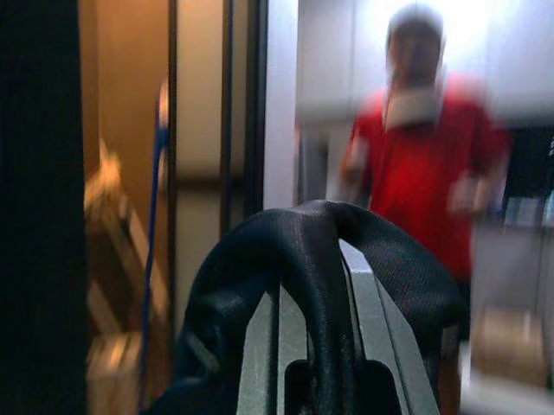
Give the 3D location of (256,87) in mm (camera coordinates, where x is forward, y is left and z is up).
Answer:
(1034, 63, 346)

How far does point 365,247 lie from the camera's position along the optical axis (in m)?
0.117

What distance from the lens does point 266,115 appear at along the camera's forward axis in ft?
3.559

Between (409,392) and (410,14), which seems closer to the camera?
(409,392)

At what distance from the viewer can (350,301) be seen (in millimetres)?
82

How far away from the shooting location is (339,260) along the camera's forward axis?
9.0 cm

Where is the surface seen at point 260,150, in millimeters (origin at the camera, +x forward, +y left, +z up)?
(1081, 55, 165)

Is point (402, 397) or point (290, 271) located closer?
point (402, 397)

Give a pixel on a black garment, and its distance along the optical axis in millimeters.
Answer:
(320,260), 84 millimeters

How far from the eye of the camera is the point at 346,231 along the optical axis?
12.0 cm

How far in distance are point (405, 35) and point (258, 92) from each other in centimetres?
45.5

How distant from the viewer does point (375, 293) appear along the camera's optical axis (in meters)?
0.083

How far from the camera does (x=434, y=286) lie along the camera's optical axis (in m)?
0.106

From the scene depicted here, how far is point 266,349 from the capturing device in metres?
0.072

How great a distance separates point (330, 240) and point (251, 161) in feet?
3.244

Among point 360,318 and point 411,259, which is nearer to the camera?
point 360,318

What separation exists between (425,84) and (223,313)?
1091 mm

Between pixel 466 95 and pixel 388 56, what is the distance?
25.6 cm
